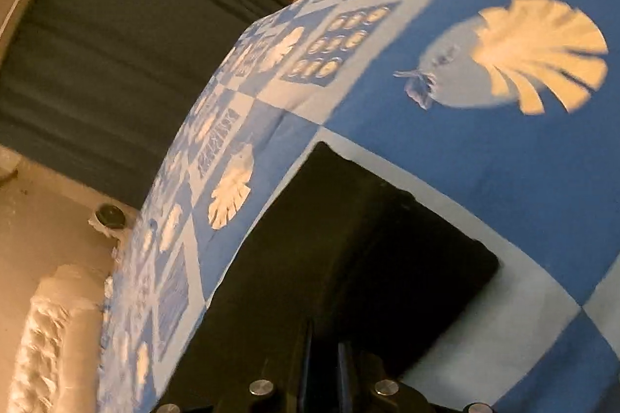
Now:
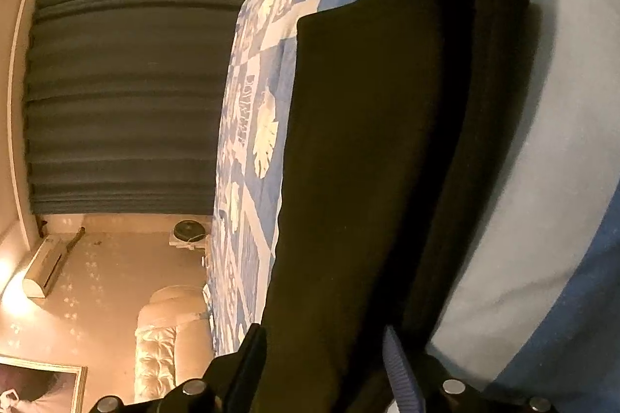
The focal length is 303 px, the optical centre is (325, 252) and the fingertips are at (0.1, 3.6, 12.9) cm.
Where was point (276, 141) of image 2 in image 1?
[242, 208]
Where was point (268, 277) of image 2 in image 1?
[195, 325]
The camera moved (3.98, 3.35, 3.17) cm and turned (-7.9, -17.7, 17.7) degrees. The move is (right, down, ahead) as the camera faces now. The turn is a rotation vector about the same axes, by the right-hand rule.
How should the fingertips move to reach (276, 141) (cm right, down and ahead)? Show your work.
Match in image 1: (242, 208)
Lens distortion: small
Without the rotation = (242, 208) rotated by (7.9, 17.7, -17.7) degrees = (320, 180)
Shift in x = 320 - 276 = 44 px
Pixels from centre = 320 - 325 = -5 px
Depth = (focal length * move right - pixels from centre * move ahead) / shift = (303 * 3.98 - (-5) * 3.17) / 44 = (1205.94 - (-15.85)) / 44 = 1221.79 / 44 = 27.8 cm
Right of the camera: about -4.7 cm
Down from the camera: about -10.8 cm
Offset = (right, down, depth) - fingertips = (-4.7, -10.8, 27.8) - (0.1, 3.6, 12.9) = (-4.8, -14.4, 14.9) cm
Between the fingers? no
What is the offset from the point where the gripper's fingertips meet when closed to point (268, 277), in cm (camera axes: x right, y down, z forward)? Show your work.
Match in image 1: (195, 325)
Lens distortion: too large to triangulate
Depth by eye: about 31.4 cm
Right of the camera = (x - centre x) * depth / focal length = (268 - 325) * 31.4 / 303 = -5.9 cm
Down from the camera = (y - centre y) * depth / focal length = (277 - 252) * 31.4 / 303 = 2.6 cm
Offset = (right, down, depth) - fingertips = (-5.9, 2.6, 31.4) - (0.1, 3.6, 12.9) = (-6.0, -1.0, 18.5) cm
Between the fingers? no
